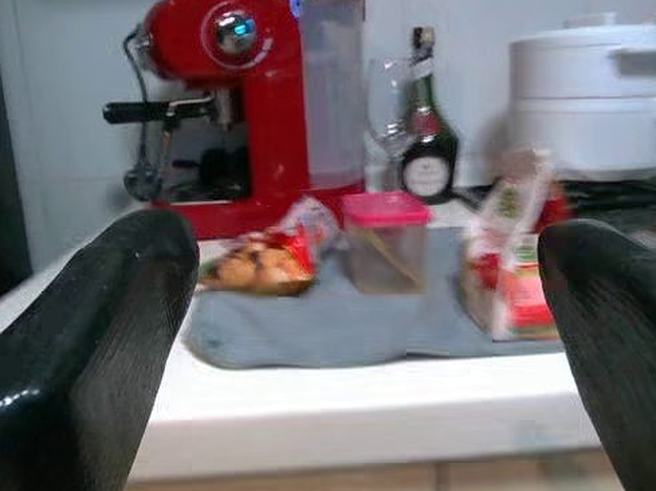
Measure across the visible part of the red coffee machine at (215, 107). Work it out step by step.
Actual size ≈ 32.1 cm
Edge pixels: (105, 107), (362, 109)
Size in the image = √((362 − 105)² + (109 − 107)²) = 257 px
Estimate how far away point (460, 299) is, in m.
0.400
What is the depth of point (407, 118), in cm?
73.2
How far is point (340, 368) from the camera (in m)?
0.323
